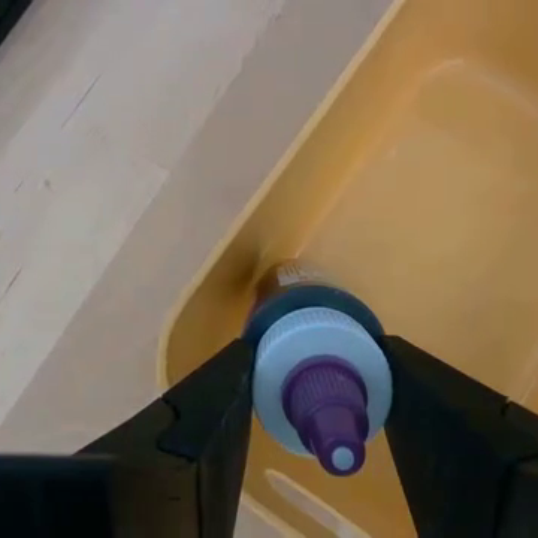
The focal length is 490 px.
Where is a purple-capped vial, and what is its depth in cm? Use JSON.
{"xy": [319, 380], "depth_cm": 8.4}
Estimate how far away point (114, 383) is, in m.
0.20
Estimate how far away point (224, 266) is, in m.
0.14
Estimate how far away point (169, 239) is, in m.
0.21
